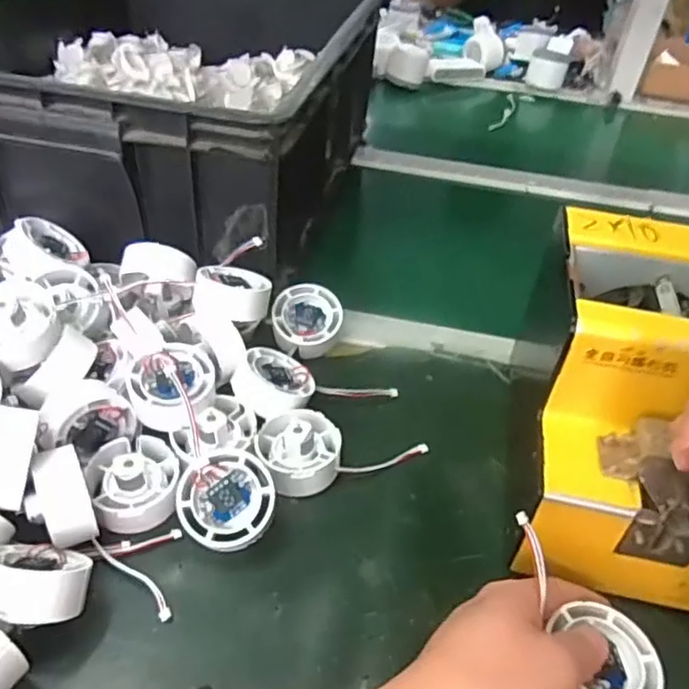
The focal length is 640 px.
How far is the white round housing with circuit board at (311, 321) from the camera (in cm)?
50.4
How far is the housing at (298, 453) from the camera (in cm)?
41.1
